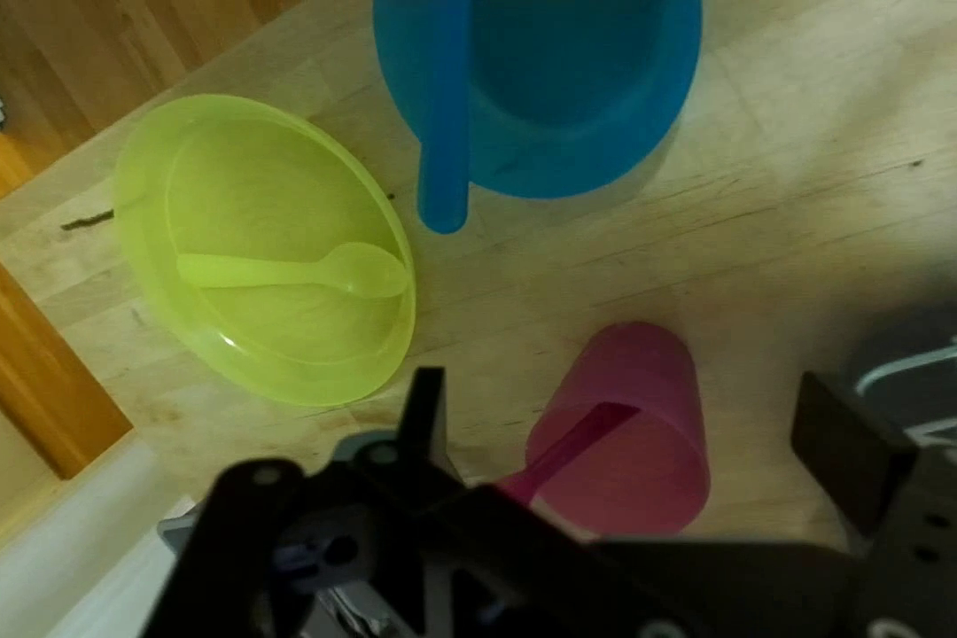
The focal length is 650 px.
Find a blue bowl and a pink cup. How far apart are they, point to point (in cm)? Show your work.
Blue bowl: pixel (582, 63), depth ≈ 27.1 cm
Pink cup: pixel (618, 472), depth ≈ 29.4 cm
Difference in the image plane ≈ 17.7 cm
Depth difference = 29.4 - 27.1 = 2.3 cm
Straight-line distance = √(difference in the image plane² + depth difference²) = √(17.7² + 2.3²) = 17.8 cm
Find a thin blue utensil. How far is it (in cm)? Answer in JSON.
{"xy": [444, 143], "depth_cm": 26.2}
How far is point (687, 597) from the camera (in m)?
0.08
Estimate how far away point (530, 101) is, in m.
0.28
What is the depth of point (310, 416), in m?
0.44
